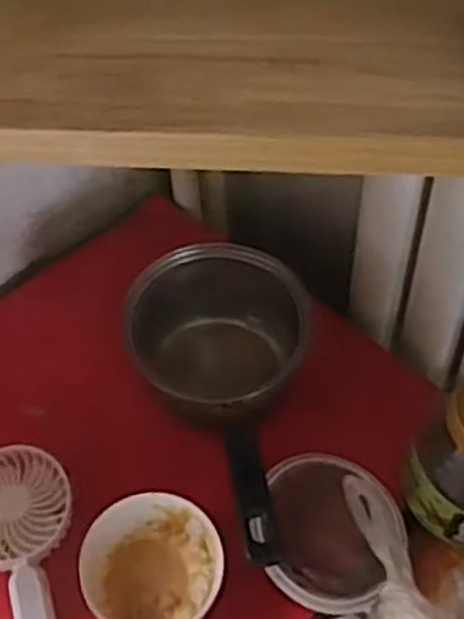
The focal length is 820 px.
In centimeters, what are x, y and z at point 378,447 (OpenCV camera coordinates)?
(13.9, 13.0, 81.7)

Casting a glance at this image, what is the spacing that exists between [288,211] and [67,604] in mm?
538

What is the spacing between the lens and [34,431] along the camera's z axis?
0.790 metres

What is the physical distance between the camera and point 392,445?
2.667ft

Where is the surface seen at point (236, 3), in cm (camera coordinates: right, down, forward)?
(0.2, -12.7, 33.0)

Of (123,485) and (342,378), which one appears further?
(342,378)

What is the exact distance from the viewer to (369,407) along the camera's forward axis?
0.830 m

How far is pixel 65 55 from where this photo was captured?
1.032ft

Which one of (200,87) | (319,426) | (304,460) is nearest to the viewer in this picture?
(200,87)

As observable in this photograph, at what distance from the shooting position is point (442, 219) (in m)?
0.753

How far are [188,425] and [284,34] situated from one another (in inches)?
20.97

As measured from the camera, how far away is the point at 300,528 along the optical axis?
28.54 inches

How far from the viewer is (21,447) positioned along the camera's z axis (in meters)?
0.742

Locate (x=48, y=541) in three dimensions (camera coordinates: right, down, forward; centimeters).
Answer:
(-15.5, 19.3, 70.6)

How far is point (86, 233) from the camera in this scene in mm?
972

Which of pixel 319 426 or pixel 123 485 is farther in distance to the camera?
pixel 319 426

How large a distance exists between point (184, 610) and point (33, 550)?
13.4cm

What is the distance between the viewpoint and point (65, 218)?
3.066 feet

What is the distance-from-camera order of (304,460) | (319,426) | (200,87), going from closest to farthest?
(200,87) < (304,460) < (319,426)

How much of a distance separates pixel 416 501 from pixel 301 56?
51.2 centimetres

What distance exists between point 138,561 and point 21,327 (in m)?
0.301

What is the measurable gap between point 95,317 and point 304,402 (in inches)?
9.28
